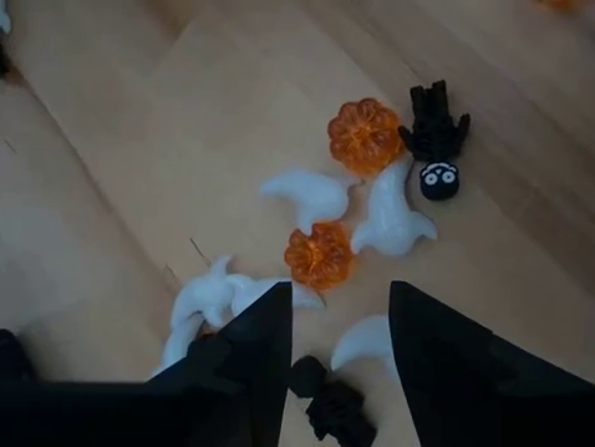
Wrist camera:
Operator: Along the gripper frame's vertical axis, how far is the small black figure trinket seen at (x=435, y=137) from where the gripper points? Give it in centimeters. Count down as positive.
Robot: -3.7
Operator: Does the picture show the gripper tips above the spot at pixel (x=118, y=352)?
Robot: yes
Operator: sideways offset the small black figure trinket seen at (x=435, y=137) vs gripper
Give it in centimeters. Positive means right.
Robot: +2.8
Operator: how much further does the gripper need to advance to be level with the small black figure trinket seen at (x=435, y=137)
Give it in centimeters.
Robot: 2.6
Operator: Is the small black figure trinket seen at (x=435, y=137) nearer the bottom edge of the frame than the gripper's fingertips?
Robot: no
